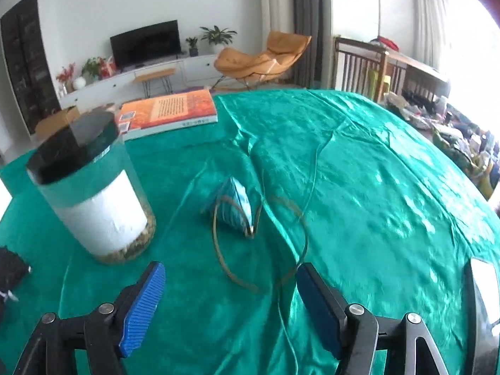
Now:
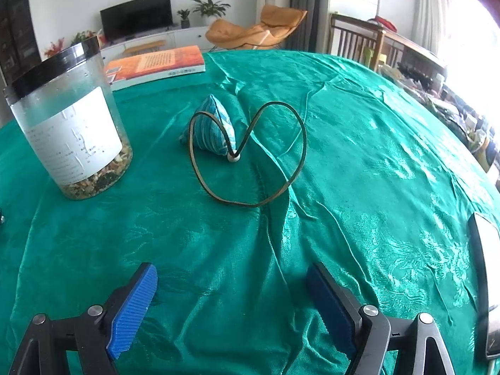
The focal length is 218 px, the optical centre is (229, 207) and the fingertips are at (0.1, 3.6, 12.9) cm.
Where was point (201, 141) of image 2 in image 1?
[221, 216]
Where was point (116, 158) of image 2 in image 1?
[143, 232]
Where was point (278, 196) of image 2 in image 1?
[289, 276]
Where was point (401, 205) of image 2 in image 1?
[398, 266]
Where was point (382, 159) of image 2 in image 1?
[385, 219]
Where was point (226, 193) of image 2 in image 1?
[244, 272]
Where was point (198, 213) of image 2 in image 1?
[220, 289]
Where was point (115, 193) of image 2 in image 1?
[144, 263]
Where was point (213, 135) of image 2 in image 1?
[231, 216]
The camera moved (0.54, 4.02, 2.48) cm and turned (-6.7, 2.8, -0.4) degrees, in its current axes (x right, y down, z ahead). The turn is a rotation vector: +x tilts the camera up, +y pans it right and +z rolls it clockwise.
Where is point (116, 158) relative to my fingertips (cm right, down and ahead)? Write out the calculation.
Same point in image 1: (143, 232)
Lens distortion: too large to triangulate
Depth: about 15.9 cm
Right of the camera: about -9.2 cm
Down from the camera: about -4.0 cm
From the fingertips = (right, down, depth) - fingertips = (-9.2, -4.0, 15.9) - (0.1, 3.6, 12.9) = (-9.3, -7.6, 3.0) cm
Between the fingers? no
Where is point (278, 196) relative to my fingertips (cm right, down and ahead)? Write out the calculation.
Same point in image 1: (289, 276)
Lens distortion: too large to triangulate
Depth: about 14.3 cm
Right of the camera = (x - centre x) * depth / focal length = (278 - 229) * 14.3 / 218 = 3.2 cm
Down from the camera = (y - centre y) * depth / focal length = (196 - 207) * 14.3 / 218 = -0.7 cm
From the fingertips = (right, down, depth) - fingertips = (3.2, -0.7, 14.3) - (0.1, 3.6, 12.9) = (3.1, -4.3, 1.4) cm
Between the fingers? no
